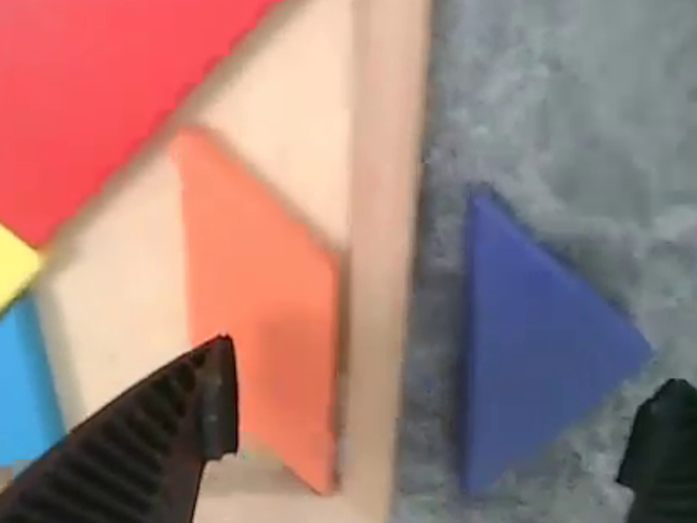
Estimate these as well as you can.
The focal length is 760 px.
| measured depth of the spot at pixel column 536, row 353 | 15 centimetres |
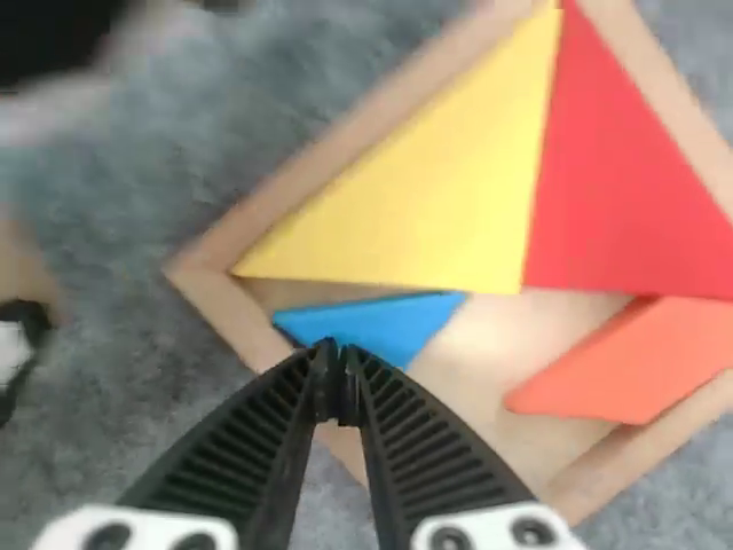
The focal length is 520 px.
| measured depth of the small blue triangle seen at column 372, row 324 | 14 centimetres |
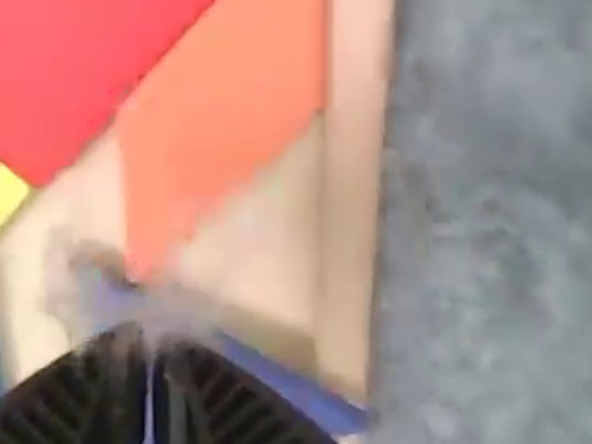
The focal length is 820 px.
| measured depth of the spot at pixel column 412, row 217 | 17 centimetres |
